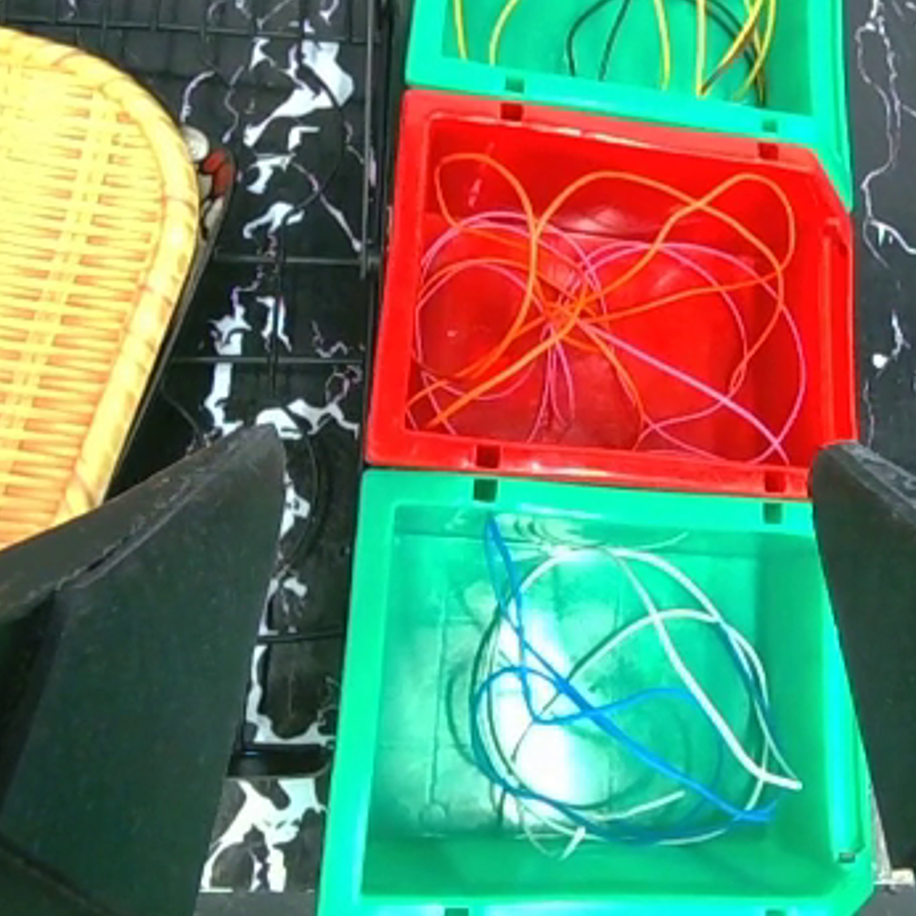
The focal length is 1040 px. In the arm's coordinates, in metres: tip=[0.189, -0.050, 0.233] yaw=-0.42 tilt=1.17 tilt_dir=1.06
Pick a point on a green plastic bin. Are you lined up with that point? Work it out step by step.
Green plastic bin: at (424, 861)
Spot straight below the gripper: (416, 562)
Offset right in the picture ≈ 0.005 m
Offset up in the picture ≈ -0.090 m
Picture right, in the arm's axes = (cos(yaw), sin(yaw)) = (cos(-0.42), sin(-0.42)) = (0.913, -0.408)
Picture up, in the arm's axes = (-sin(yaw), cos(yaw)) = (0.408, 0.913)
Move = offset right · picture right + offset up · picture up = 0.005 · (0.913, -0.408) + (-0.090) · (0.408, 0.913) = (-0.032, -0.084) m
New position = tip + move = (0.189, -0.050) + (-0.032, -0.084) = (0.157, -0.134) m
Length of the move = √((-0.032)² + (-0.084)²) = 0.090 m
Lined up (within 0.02 m)? 0.090 ≥ 0.02, so no
